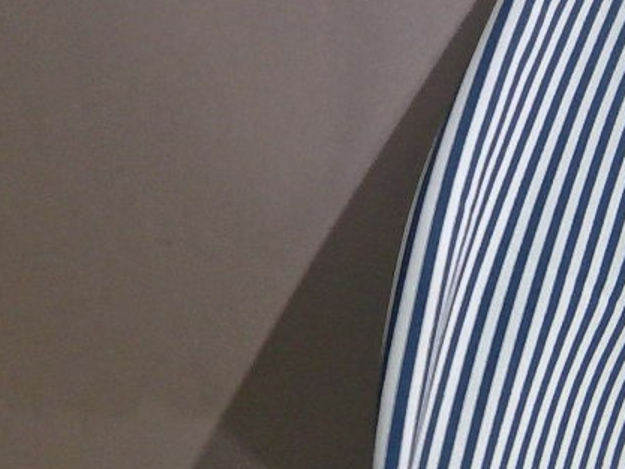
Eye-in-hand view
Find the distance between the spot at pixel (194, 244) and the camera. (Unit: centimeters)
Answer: Maybe 19.8 centimeters.
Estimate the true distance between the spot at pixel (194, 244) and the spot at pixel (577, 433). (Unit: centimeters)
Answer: Estimated: 12.4 centimeters.
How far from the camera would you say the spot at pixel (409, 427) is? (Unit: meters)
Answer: The spot at pixel (409, 427) sits about 0.145 meters away.
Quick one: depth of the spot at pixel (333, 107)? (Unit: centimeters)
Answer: It's about 20.4 centimeters away.
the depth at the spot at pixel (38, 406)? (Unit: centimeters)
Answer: Looks like 19.2 centimeters.
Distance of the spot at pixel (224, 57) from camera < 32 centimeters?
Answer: yes
